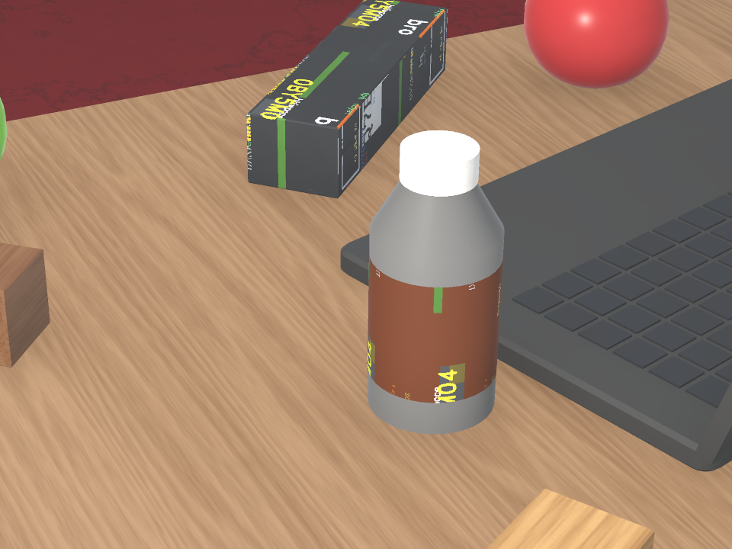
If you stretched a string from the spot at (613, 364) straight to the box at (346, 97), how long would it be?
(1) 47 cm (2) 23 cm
(2) 23 cm
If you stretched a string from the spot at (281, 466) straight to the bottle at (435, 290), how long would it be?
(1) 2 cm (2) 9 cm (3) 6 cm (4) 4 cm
(2) 9 cm
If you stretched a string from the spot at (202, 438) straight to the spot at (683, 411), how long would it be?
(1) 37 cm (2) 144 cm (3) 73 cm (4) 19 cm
(4) 19 cm
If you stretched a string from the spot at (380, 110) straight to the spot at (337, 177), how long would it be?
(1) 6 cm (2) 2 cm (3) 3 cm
(1) 6 cm
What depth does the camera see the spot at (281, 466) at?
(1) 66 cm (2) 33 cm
(1) 66 cm
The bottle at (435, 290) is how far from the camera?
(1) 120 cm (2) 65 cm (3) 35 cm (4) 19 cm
(2) 65 cm
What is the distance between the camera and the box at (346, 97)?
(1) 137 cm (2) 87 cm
(2) 87 cm
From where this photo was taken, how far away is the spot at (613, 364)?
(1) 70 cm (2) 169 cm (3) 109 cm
(1) 70 cm
